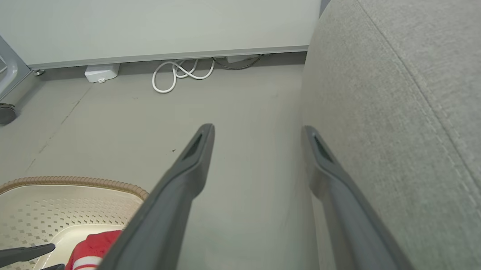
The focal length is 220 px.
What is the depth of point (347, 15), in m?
0.240
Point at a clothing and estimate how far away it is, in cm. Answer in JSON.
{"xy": [90, 255], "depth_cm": 27.5}
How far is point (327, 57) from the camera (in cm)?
25.3
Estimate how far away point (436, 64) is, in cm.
13.9
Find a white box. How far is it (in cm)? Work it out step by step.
Location: (102, 72)
Endpoints: (85, 74), (117, 72)
Apparent size = sqrt((117 - 85)^2 + (74 - 72)^2) = 32 px
Physical size ≈ 9.8 cm
Distance = focal length * physical size / apparent size = 220 * 9.8 / 32 = 67.4 cm
